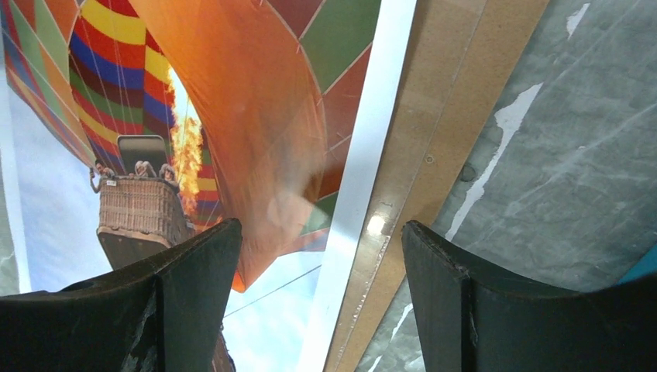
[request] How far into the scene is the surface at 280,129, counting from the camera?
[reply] Roughly 16.9 cm.
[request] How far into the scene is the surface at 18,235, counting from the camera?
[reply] Roughly 30.0 cm.
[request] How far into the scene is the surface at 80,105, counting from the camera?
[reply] Roughly 22.2 cm.
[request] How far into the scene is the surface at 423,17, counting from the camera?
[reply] Roughly 13.2 cm.
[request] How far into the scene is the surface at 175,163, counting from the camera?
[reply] Roughly 20.3 cm.
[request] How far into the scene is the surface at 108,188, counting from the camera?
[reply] Roughly 23.3 cm.
